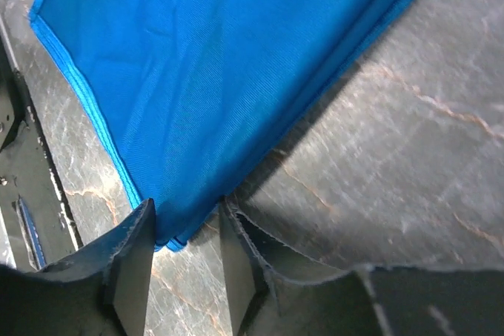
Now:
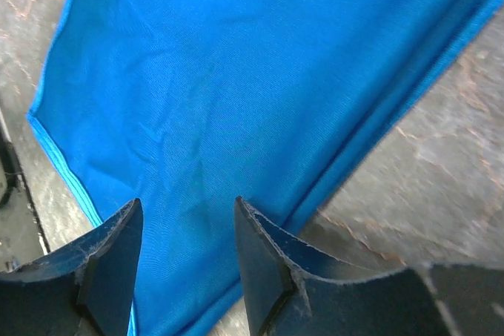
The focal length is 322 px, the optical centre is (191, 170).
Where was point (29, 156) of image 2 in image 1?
[40, 84]
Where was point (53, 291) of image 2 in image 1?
on the gripper
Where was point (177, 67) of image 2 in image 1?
out of view
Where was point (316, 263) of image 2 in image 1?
on the gripper
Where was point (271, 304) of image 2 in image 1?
on the gripper
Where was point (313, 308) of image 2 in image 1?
on the gripper
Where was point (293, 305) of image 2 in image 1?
on the gripper
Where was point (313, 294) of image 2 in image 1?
on the gripper
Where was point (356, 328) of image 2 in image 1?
on the gripper
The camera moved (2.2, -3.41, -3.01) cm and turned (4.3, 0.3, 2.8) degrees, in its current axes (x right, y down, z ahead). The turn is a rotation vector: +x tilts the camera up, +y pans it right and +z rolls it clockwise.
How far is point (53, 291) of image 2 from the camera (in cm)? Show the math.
Match in image 1: it moves with the camera, so can't triangulate
Depth by eye ≈ 5.4 cm
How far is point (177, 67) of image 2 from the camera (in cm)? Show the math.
Match in image 1: out of view, so can't triangulate
Depth by eye ≈ 18.0 cm
